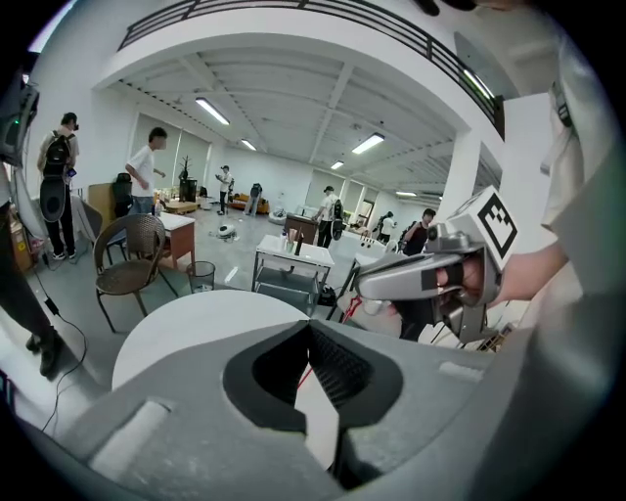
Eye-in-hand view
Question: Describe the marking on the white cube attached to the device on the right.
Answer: It has a black-and-white square marker pattern, like a fiducial tag.

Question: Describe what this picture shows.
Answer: A fisheye view from a gripper shows a bright, white-walled indoor space with several people standing around, tables, a brown chair, and a hand holding a grey device on the right.

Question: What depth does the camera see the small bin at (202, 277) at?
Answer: 1.0 meters, roughly.

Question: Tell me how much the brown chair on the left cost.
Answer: The photo can't show what the brown chair cost, so I can't tell.

